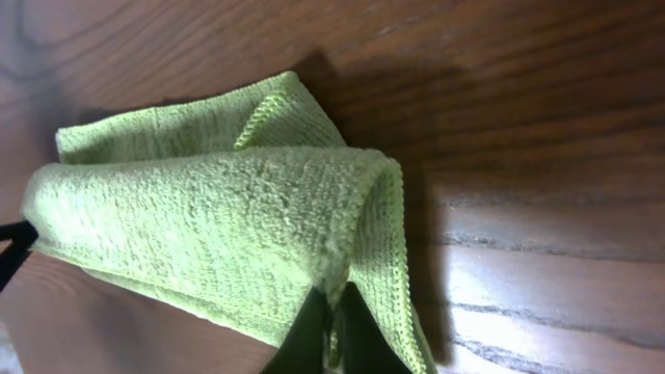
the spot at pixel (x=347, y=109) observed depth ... 13 cm.
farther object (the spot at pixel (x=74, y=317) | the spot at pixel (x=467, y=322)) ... The spot at pixel (x=74, y=317).
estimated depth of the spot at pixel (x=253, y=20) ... 14 cm.
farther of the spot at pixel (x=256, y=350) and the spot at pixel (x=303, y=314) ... The spot at pixel (x=256, y=350).
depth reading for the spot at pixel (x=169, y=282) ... 18 cm.
